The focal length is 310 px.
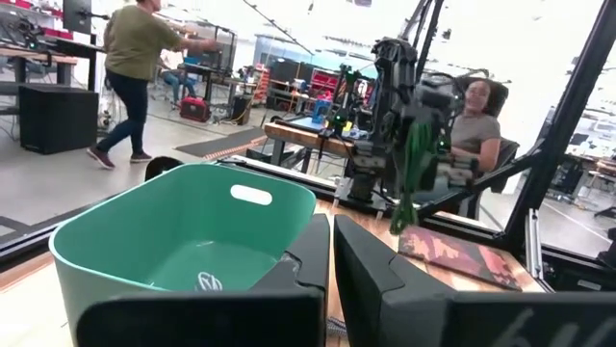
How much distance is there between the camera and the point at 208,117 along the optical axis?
5200 millimetres

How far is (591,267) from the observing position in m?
0.68

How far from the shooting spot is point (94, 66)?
11.853 ft

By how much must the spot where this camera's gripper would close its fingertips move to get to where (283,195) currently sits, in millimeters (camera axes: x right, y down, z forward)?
(-47, 8, 328)

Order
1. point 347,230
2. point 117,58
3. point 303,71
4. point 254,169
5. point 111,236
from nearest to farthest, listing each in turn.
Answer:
point 347,230 → point 111,236 → point 254,169 → point 117,58 → point 303,71

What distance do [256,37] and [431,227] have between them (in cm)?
512.8

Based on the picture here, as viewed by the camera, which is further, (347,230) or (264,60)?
(264,60)

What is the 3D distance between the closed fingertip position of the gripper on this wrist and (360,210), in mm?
641

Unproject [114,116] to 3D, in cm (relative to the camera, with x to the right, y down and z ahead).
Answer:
(-246.1, -74.9, 388.1)

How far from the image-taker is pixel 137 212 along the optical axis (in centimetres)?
33.0

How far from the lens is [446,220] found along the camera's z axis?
2.495ft

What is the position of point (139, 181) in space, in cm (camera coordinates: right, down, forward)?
(-147.1, 5.0, 266.7)

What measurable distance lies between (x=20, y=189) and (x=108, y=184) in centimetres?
52.3

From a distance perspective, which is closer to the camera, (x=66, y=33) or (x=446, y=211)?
(x=446, y=211)

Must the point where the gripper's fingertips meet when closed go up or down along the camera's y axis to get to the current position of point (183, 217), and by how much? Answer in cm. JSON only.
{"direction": "down", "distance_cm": 3.8}

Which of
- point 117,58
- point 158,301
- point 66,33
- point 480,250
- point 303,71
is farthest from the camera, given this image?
point 303,71

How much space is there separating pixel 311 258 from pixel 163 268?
0.38 metres

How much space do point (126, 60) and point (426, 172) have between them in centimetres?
291.4

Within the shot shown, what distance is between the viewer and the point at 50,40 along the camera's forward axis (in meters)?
3.13

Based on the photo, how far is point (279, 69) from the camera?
5.11 metres

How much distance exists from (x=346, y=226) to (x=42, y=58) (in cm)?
385.7

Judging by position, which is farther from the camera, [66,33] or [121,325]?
[66,33]

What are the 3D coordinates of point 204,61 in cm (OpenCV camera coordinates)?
(-180.6, -196.0, 531.2)

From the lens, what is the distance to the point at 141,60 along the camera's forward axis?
264.5cm

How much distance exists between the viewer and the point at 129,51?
258.1cm

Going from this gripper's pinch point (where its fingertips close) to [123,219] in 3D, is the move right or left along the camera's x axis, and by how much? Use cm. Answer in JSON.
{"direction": "left", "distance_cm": 19.7}

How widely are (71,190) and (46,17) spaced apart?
213.9 centimetres
